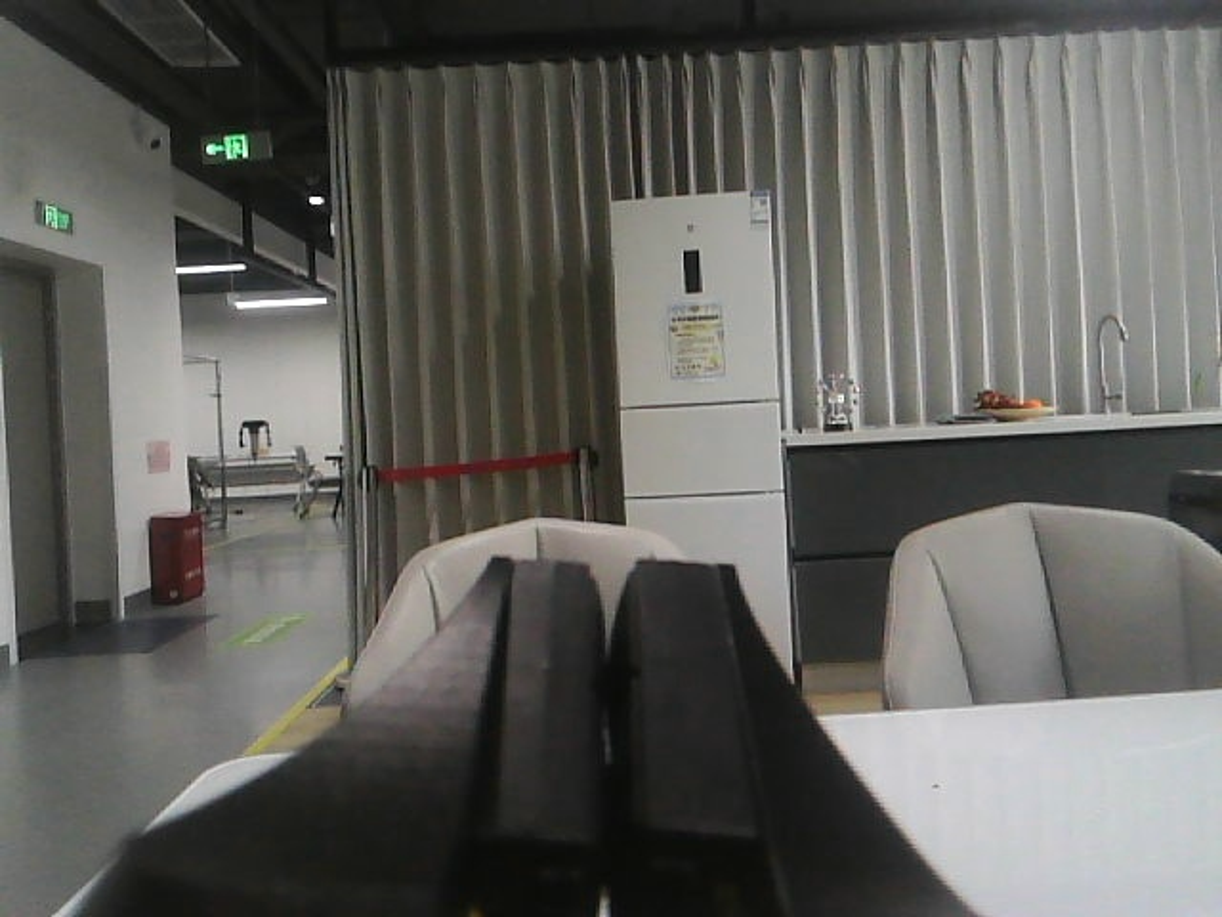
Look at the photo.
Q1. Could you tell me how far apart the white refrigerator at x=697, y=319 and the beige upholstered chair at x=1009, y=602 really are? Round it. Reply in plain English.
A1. Straight line: 218 cm.

